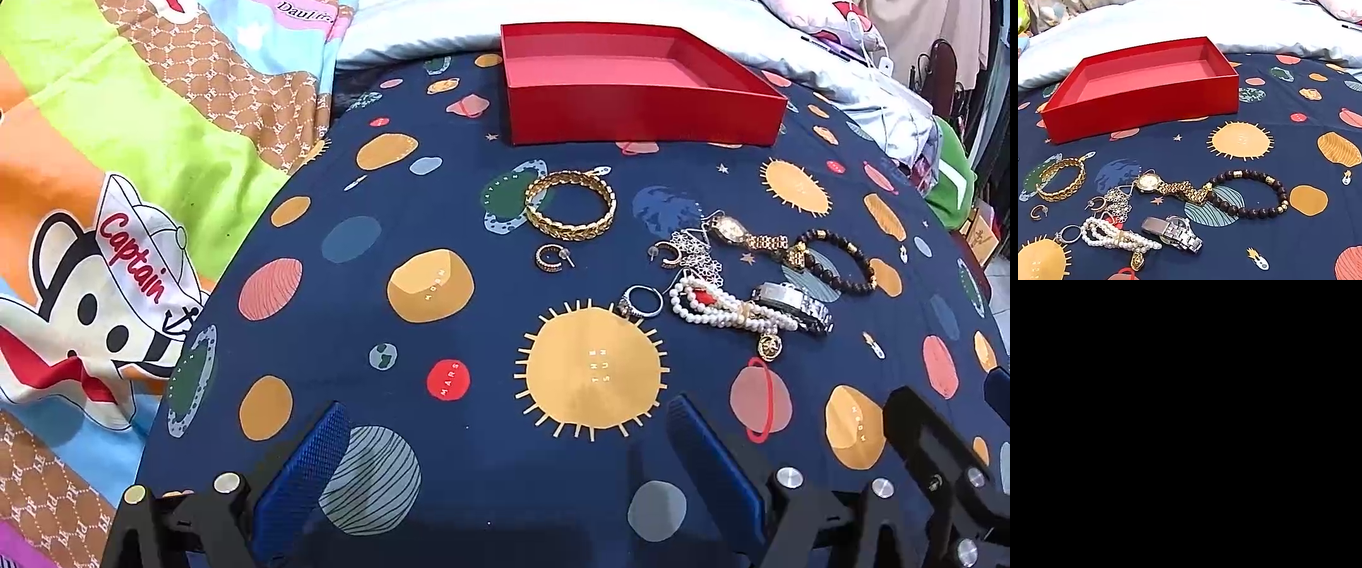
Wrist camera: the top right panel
Would you say the gold watch at x=1164, y=185 sits under 50 centimetres away from the camera? Return a boolean. -> True
Could you check which is nearer to the camera, the silver watch at x=1175, y=233 or the surface at x=1307, y=66? -> The silver watch at x=1175, y=233
The surface at x=1096, y=16 — depth? -> ~107.9 centimetres
Which is nearer to us in this shot, the surface at x=1221, y=45 or the surface at x=1141, y=233? -> The surface at x=1141, y=233
Measure how far the silver watch at x=1175, y=233 and the gold watch at x=1164, y=185 are from each other. -> ~6.8 centimetres
From this vantage point, how far off is the surface at x=1073, y=242? -> ~21.2 centimetres
Could you estimate how far the surface at x=1240, y=28 is from the camera? -> ~66.6 centimetres
